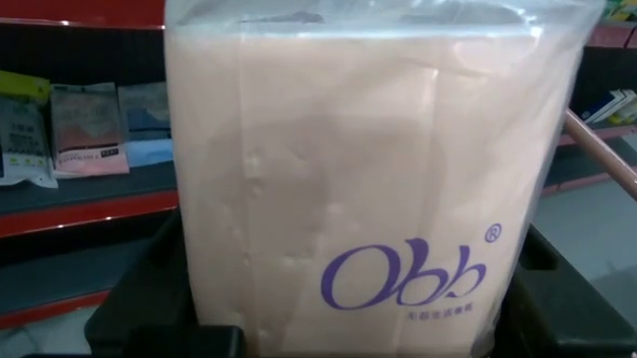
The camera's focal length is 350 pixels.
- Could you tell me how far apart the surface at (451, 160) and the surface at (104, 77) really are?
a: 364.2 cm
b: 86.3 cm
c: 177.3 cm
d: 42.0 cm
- b
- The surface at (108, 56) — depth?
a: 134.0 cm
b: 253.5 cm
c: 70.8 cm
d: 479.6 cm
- c
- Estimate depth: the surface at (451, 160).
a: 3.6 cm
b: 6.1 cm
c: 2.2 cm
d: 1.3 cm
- b
